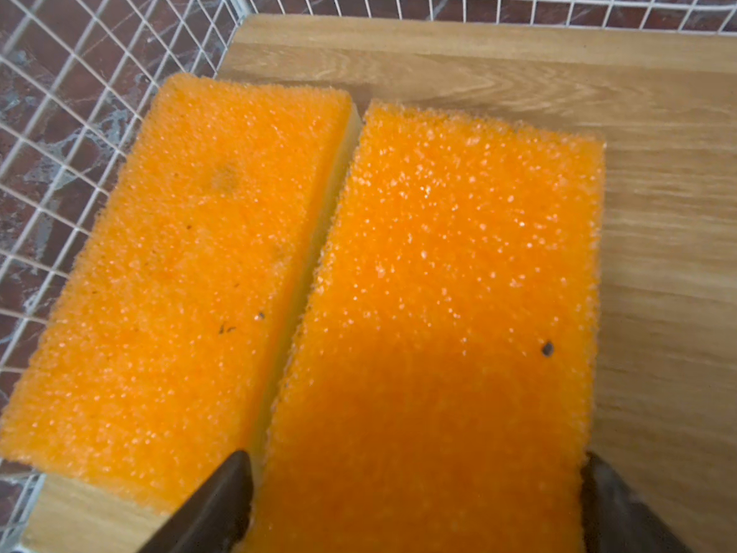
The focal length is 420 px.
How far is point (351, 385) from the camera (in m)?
0.096
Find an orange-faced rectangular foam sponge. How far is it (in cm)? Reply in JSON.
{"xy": [420, 486], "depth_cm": 8.7}
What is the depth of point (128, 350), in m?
0.114
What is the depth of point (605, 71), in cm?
15.0
